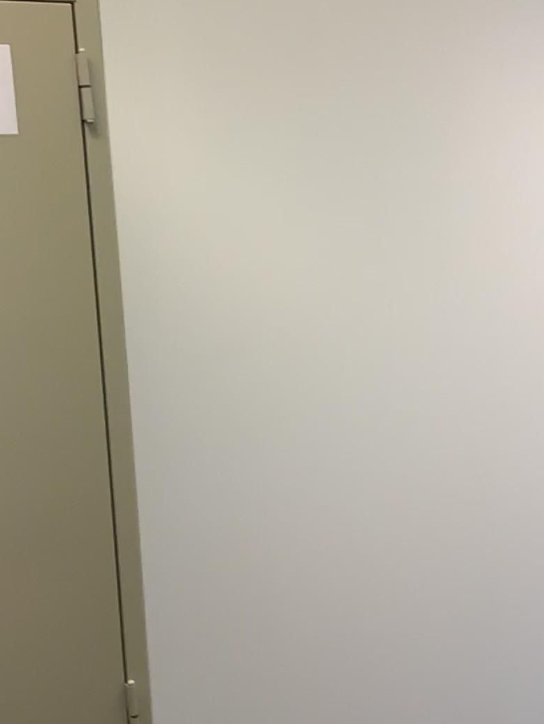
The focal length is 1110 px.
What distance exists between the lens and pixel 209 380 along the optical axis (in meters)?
2.08

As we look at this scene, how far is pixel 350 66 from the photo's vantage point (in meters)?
2.19

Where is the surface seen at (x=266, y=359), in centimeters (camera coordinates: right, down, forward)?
(-1, -1, 215)

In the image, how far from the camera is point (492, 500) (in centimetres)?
252

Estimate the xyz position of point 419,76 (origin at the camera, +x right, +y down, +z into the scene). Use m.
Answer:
(0.31, -0.60, 2.29)

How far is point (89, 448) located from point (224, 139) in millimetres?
839

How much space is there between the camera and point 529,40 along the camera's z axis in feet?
8.08

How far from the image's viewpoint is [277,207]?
2.13 meters

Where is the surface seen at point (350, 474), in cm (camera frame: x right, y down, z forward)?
(16, 23, 229)

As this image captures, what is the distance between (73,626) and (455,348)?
124cm

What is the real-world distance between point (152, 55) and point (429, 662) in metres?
1.40

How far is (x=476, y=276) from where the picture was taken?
7.99 ft

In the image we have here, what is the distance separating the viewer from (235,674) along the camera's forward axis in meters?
2.17

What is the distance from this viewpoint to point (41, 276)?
135cm

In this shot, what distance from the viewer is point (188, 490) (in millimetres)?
2078
